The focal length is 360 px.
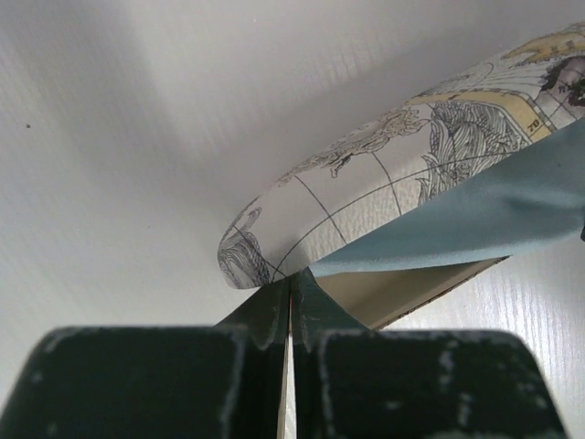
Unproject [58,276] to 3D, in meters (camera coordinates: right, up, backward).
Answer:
(-0.098, -0.025, -0.149)

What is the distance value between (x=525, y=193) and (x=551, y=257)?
69mm

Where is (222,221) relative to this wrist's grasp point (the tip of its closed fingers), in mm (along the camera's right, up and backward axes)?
(-28, 16, -3)

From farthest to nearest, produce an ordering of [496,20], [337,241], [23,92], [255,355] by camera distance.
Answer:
[496,20] → [23,92] → [337,241] → [255,355]

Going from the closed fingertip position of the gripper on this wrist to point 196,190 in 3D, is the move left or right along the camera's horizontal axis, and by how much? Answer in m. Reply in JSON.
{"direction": "left", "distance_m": 0.037}

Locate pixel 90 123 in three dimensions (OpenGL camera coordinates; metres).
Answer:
(-0.074, 0.034, -0.131)

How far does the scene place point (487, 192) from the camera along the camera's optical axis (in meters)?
0.146

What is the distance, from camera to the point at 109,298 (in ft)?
0.511

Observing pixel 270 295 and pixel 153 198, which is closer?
pixel 270 295

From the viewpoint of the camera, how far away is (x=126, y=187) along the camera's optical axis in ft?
0.462

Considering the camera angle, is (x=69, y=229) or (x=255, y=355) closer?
(x=255, y=355)

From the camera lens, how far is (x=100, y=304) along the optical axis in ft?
0.512

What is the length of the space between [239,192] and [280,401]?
0.325ft

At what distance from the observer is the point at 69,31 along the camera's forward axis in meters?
0.120

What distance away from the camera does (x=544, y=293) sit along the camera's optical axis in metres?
0.198

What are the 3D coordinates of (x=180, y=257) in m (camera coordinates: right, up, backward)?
(-0.049, -0.017, -0.155)

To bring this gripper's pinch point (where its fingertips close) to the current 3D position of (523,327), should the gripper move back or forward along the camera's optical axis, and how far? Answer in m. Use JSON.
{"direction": "forward", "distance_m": 0.055}

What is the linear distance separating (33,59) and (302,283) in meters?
0.116

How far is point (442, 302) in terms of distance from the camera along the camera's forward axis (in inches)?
7.37

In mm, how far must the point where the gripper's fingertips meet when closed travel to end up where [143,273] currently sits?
64

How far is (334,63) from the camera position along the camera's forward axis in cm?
13.9

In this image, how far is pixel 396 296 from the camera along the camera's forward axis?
15.4cm

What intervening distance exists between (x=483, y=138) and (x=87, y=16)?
128 mm

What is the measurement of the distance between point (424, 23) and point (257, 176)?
0.089 m

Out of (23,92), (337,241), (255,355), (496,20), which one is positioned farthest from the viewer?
(496,20)

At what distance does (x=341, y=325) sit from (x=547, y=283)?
0.568 ft
